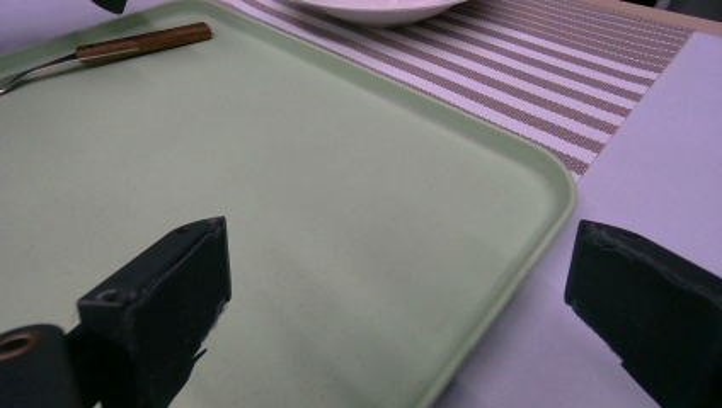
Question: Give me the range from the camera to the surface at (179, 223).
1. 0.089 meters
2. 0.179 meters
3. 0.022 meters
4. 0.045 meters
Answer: 2

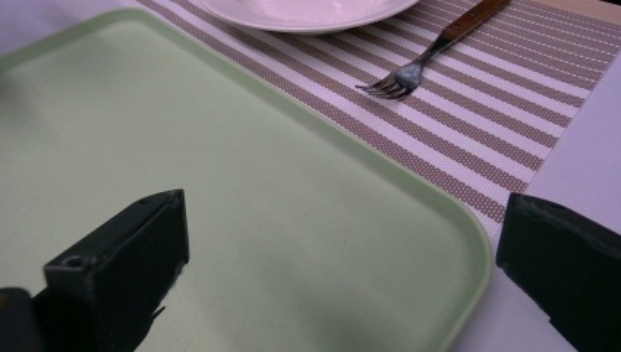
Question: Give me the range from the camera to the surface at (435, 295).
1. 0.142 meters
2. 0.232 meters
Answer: 1

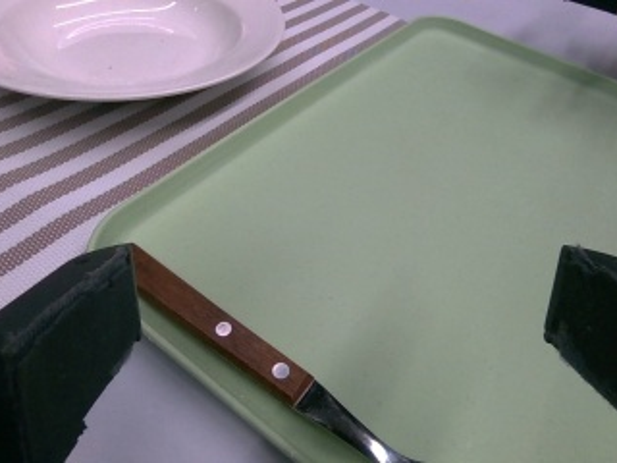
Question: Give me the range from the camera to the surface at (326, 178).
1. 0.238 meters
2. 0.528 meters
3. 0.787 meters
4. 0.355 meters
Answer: 1

